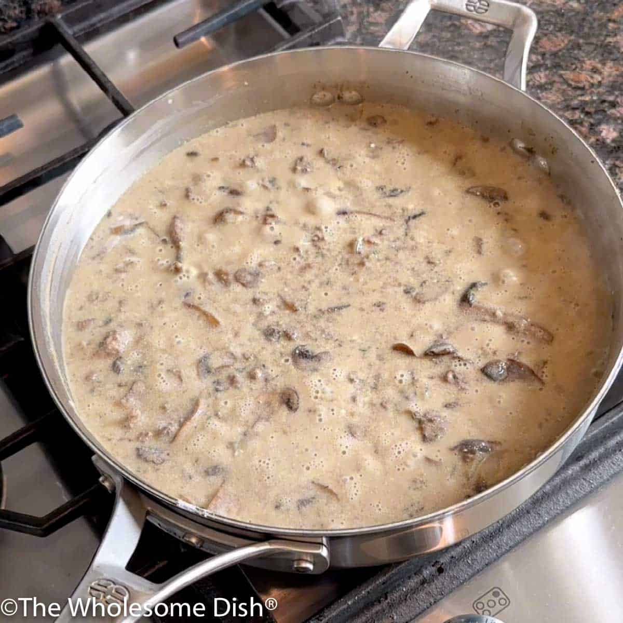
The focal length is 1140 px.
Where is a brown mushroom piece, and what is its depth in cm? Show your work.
Location: (502, 315)
Opposite edges: (461, 296), (552, 340)
Size in pixels = √((552 − 461)² + (340 − 296)²) = 101 px
Physical size ≈ 4.8 cm
Distance from the camera = focal length × physical size ÷ size in pixels = 1140 × 4.8 ÷ 101 = 54.2 cm
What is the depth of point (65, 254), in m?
0.565
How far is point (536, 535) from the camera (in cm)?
49.0
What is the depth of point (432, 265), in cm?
55.5
